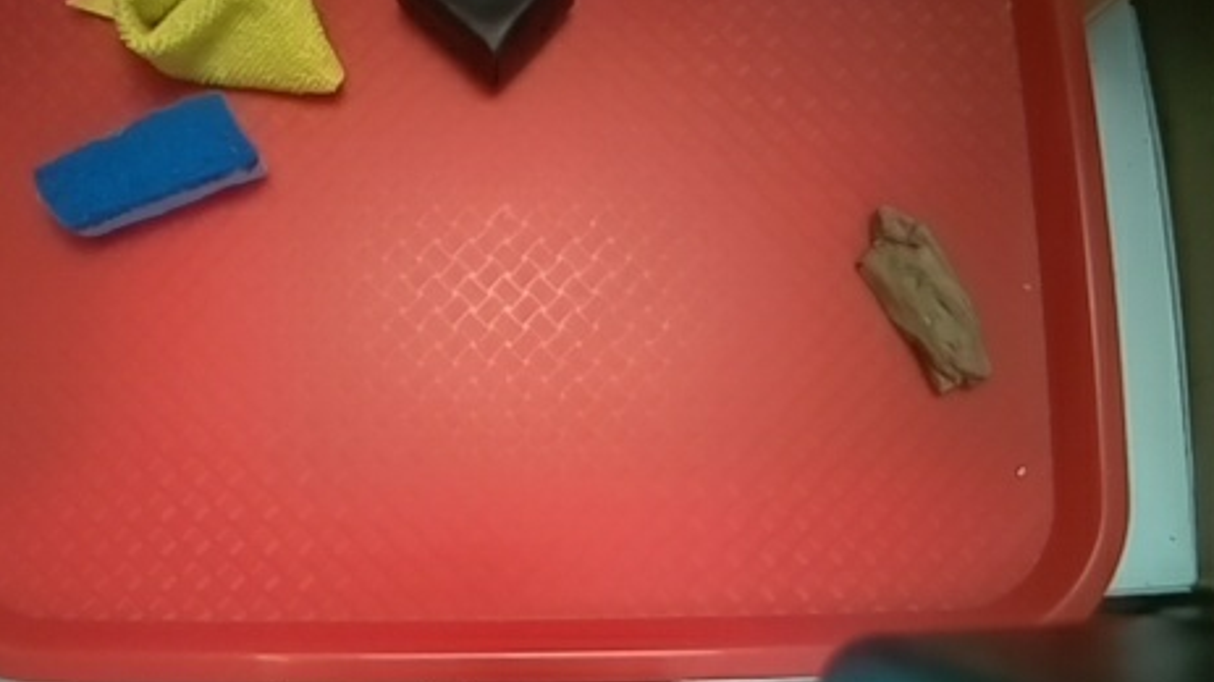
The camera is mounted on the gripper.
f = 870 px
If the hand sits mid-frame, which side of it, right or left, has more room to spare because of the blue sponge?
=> right
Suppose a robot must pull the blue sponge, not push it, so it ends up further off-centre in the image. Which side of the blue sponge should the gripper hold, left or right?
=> left
